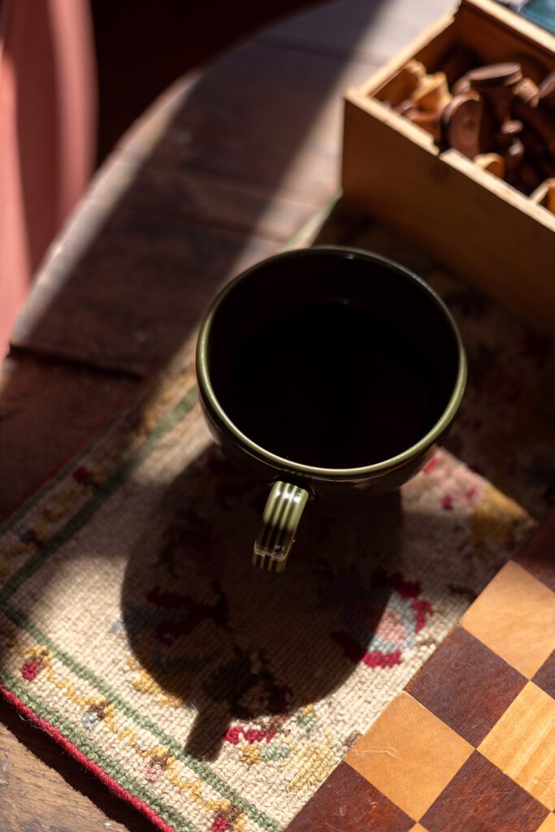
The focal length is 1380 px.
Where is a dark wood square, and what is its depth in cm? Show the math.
Pixel: (466, 686)
Edges: (430, 657), (501, 713)
Size in pixels = sqrt((501 - 430)^2 + (713 - 657)^2) = 90 px
Actual size ≈ 3.7 cm
Distance = focal length * actual size / size in pixels = 1380 * 3.7 / 90 = 56.7 cm
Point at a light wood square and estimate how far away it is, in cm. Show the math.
Pixel: (409, 755)
Edges: (377, 720), (442, 790)
Size in pixels = sqrt((442 - 377)^2 + (790 - 720)^2) = 96 px
Actual size ≈ 3.8 cm
Distance = focal length * actual size / size in pixels = 1380 * 3.8 / 96 = 54.6 cm
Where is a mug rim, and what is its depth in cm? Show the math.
Pixel: (318, 470)
Edges: (197, 354), (463, 387)
Size in pixels = sqrt((463 - 197)^2 + (387 - 354)^2) = 268 px
Actual size ≈ 10.4 cm
Distance = focal length * actual size / size in pixels = 1380 * 10.4 / 268 = 53.6 cm
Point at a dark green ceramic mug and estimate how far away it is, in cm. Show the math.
Pixel: (326, 379)
Edges: (253, 561), (379, 256)
Size in pixels = sqrt((379 - 253)^2 + (561 - 256)^2) = 330 px
Actual size ≈ 13.8 cm
Distance = focal length * actual size / size in pixels = 1380 * 13.8 / 330 = 57.7 cm
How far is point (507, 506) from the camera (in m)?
0.60
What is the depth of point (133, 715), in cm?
56.1
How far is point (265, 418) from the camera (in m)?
0.58
